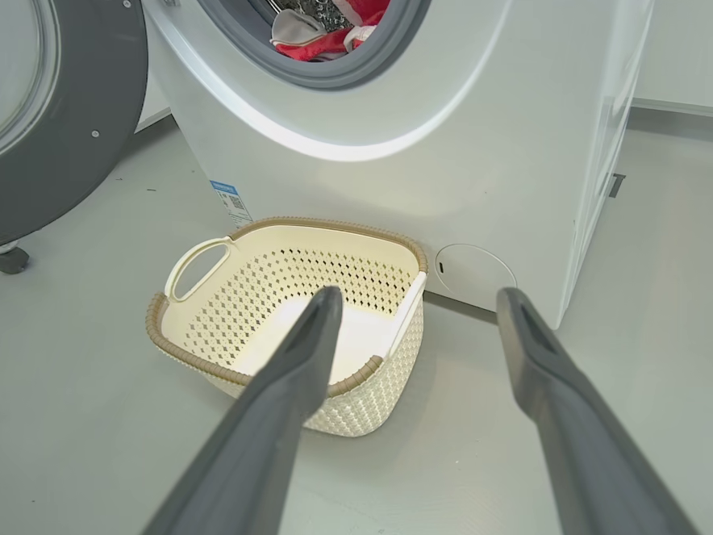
distance between the grey seal @ (338,75) and the basket @ (323,228) (cm): 18.3
the basket @ (323,228) observed depth (cm): 53.4
range to the washing machine @ (452,158) (cm): 39.4
the grey seal @ (338,75) z distance from camera (cm): 43.4
